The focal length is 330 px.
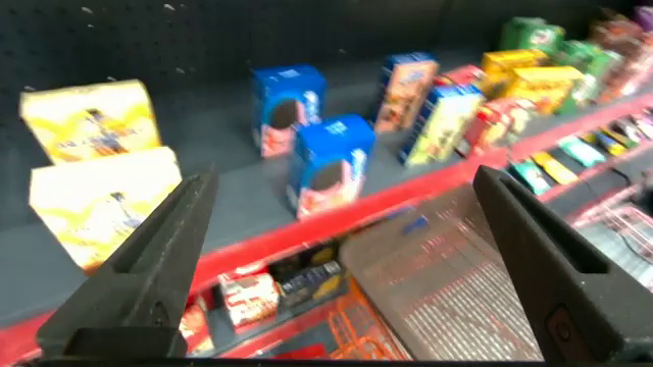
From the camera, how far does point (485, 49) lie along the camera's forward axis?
1.015m

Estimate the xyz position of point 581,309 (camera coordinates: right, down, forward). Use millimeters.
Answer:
(56, 27, 72)

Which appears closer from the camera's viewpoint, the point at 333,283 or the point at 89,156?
the point at 89,156

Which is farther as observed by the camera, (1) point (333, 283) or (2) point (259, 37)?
(1) point (333, 283)

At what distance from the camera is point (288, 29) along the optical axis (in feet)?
2.120

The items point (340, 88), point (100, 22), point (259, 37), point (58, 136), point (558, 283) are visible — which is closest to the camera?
point (558, 283)

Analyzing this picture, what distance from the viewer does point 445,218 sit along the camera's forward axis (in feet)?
2.505

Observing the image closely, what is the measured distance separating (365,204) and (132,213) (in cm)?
35.1

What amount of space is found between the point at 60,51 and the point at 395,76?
0.523m

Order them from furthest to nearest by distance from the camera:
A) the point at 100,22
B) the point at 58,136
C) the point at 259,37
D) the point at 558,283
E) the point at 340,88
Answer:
the point at 340,88
the point at 259,37
the point at 100,22
the point at 58,136
the point at 558,283

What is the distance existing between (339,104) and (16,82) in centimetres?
55.1

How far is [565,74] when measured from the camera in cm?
79.6

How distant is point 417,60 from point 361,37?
20.8 cm

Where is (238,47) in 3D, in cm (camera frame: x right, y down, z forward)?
(-15.6, -25.4, 62.2)

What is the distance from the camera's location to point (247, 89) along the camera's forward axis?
696mm

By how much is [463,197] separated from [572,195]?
1770 mm

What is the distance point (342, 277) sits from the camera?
935mm

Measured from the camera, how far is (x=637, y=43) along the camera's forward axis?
0.924 m

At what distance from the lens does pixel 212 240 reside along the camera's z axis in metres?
0.462

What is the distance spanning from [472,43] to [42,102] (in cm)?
100.7

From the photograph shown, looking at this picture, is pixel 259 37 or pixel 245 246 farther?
pixel 259 37

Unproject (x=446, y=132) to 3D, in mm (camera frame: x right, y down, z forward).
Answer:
(222, -92, 596)

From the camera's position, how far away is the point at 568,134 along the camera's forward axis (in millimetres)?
885
